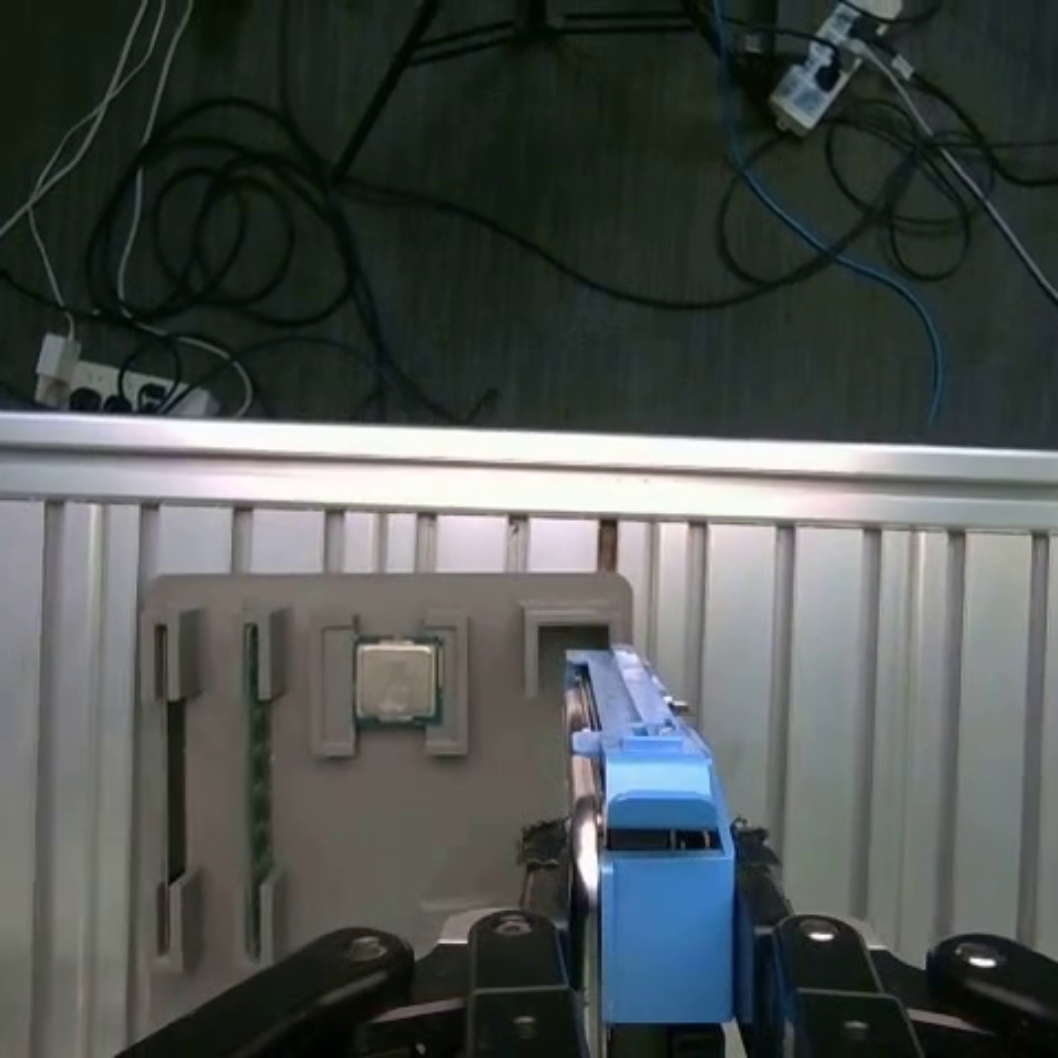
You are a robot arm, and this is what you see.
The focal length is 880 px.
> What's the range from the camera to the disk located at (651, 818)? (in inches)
5.2 in
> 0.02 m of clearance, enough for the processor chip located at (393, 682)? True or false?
False
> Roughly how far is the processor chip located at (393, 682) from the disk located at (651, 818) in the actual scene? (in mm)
243 mm
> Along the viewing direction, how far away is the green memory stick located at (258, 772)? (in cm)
35.5 cm
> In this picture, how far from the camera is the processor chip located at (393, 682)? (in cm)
36.0 cm
